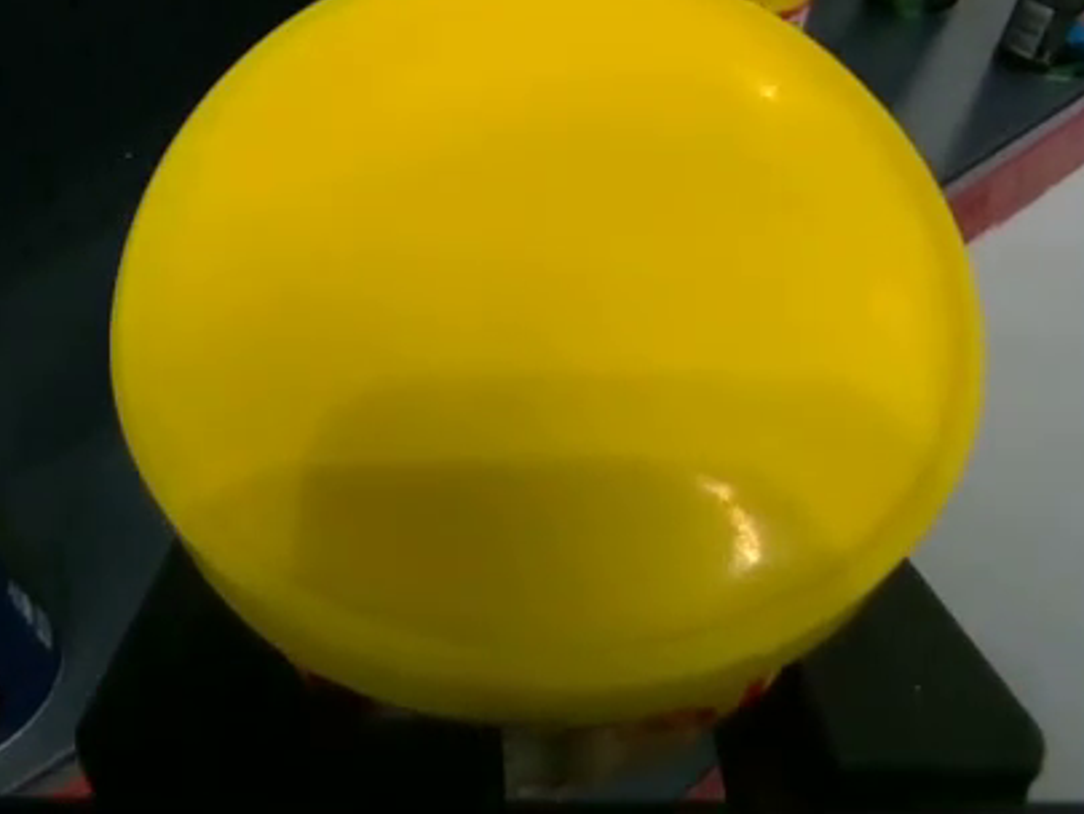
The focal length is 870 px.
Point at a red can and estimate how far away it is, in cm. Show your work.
Location: (547, 333)
Endpoints: (251, 52), (830, 631)
Apparent span = √((830 - 251)² + (631 - 52)²) = 819 px
Physical span ≈ 6.6 cm
Distance from the camera = focal length × physical span / apparent span = 870 × 6.6 / 819 = 7.0 cm
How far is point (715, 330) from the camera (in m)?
0.066
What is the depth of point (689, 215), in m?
0.069
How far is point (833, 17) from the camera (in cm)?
65.6
